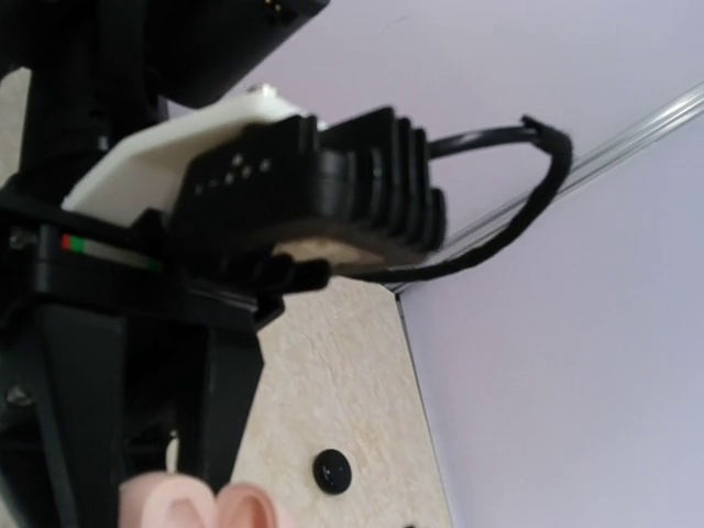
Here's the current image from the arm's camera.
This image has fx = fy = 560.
Question: Depth of the spot at pixel (508, 388) from the viewer? In cm, please. No need to be exact. Answer in JSON.
Answer: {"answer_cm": 81}

Question: How far away from the viewer does the spot at pixel (323, 69) sit? In cm, please. No need to be exact. Answer in JSON.
Answer: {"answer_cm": 67}

Question: does the spot at pixel (626, 94) exceed 200 centimetres in distance from the camera
Answer in JSON.
Answer: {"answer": false}

Question: Could you check which is nearer to the camera, the spot at pixel (402, 310) or the spot at pixel (657, 107)? Answer in JSON.
Answer: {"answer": "spot at pixel (657, 107)"}

